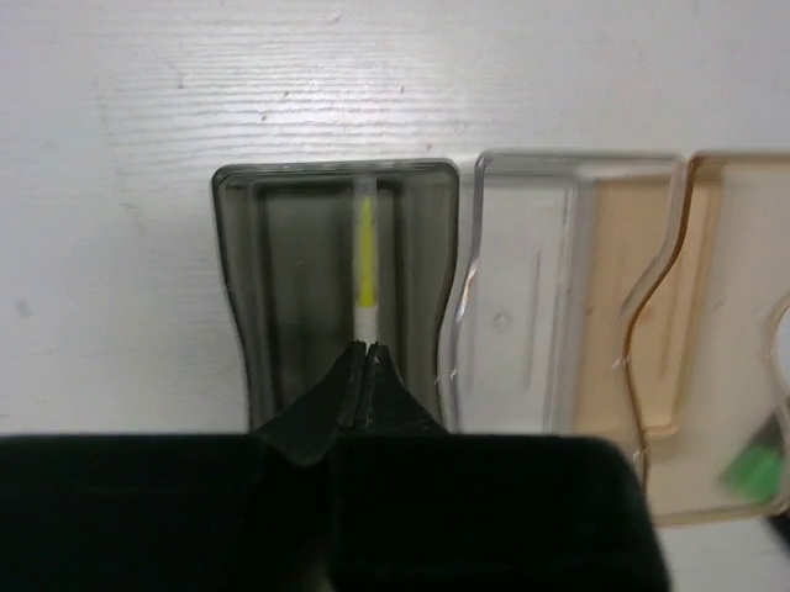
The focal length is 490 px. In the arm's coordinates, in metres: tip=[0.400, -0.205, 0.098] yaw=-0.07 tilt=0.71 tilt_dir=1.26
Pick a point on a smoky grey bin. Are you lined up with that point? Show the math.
Smoky grey bin: at (236, 297)
Spot straight below the gripper: (340, 300)
Error right in the image ≈ -0.048 m
Error up in the image ≈ 0.003 m
Image right, in the arm's axes = (cos(yaw), sin(yaw)) = (cos(-0.07), sin(-0.07)) = (0.998, -0.070)
Image up, in the arm's axes = (-sin(yaw), cos(yaw)) = (0.070, 0.998)
Move = error right × image right + error up × image up = -0.048 × (0.998, -0.070) + 0.003 × (0.070, 0.998) = (-0.048, 0.006) m
New position = tip + move = (0.400, -0.205) + (-0.048, 0.006) = (0.352, -0.199) m
Length of the move = √((-0.048)² + 0.006²) = 0.048 m
Lined up (within 0.02 m)? 0.048 ≥ 0.02, so no
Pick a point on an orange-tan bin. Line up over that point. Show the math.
Orange-tan bin: at (728, 310)
Spot straight below the gripper: (340, 300)
Error right in the image ≈ 0.217 m
Error up in the image ≈ -0.013 m
Image right, in the arm's axes = (cos(yaw), sin(yaw)) = (cos(-0.07), sin(-0.07)) = (0.998, -0.070)
Image up, in the arm's axes = (-sin(yaw), cos(yaw)) = (0.070, 0.998)
Move = error right × image right + error up × image up = 0.217 × (0.998, -0.070) + (-0.013) × (0.070, 0.998) = (0.216, -0.028) m
New position = tip + move = (0.400, -0.205) + (0.216, -0.028) = (0.616, -0.233) m
Length of the move = √(0.216² + (-0.028)²) = 0.218 m
Lined up before moving (within 0.02 m)? 0.218 ≥ 0.02, so no
